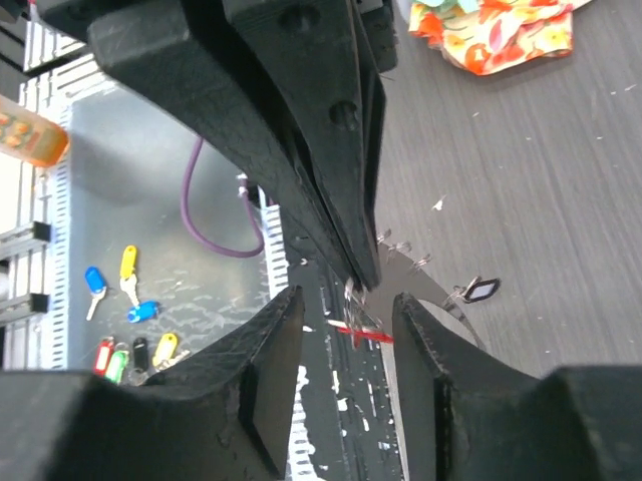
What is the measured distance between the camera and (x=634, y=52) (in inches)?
18.04

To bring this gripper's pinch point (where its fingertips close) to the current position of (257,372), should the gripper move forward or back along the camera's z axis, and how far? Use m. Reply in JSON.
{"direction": "back", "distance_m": 0.067}

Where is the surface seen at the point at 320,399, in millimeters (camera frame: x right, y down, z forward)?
(1, 183, 498)

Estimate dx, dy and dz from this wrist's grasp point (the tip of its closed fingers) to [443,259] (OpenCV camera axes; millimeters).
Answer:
(132, 1, 337)

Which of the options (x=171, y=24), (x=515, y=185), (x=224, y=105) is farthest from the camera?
(x=515, y=185)

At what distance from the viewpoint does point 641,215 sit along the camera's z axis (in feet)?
1.376

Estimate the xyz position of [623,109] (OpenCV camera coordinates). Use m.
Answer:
(0.332, -0.144, 0.449)

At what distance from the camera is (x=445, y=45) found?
1.596 ft

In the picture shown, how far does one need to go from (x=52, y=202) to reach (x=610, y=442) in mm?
850

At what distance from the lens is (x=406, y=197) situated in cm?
51.9

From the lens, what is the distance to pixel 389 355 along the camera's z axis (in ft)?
1.586

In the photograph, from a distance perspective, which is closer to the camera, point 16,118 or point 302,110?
point 302,110

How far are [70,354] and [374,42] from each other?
676mm

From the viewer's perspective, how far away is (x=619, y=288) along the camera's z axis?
1.354ft

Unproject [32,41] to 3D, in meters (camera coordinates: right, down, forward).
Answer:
(-0.552, -0.383, 0.878)

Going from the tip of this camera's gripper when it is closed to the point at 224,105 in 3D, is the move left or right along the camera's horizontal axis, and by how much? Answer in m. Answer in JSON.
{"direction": "left", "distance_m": 0.032}

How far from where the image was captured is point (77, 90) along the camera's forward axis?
0.789m

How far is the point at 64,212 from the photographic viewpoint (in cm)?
72.6

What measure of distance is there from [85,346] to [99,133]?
0.342 m

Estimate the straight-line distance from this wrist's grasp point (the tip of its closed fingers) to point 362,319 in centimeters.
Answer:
2.9

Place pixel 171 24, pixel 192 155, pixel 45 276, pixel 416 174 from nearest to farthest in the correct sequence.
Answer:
pixel 171 24 → pixel 416 174 → pixel 192 155 → pixel 45 276

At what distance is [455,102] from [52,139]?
628 mm

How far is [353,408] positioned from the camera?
483 mm

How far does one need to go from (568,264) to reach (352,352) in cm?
25.5

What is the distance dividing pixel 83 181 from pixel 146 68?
0.726 m

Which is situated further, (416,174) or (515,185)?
(416,174)
